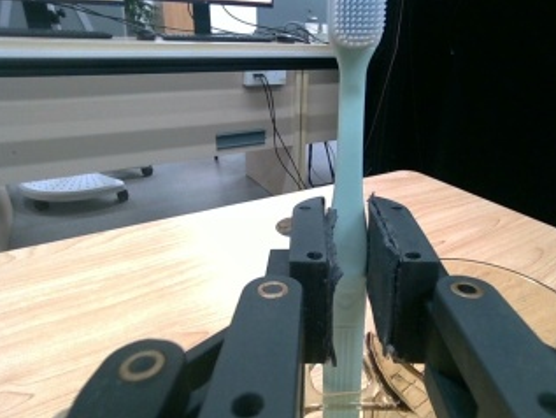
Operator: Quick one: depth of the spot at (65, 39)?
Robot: 53.2 inches
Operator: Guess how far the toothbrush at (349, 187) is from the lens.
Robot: 4.1 inches
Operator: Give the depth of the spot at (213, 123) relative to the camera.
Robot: 59.7 inches
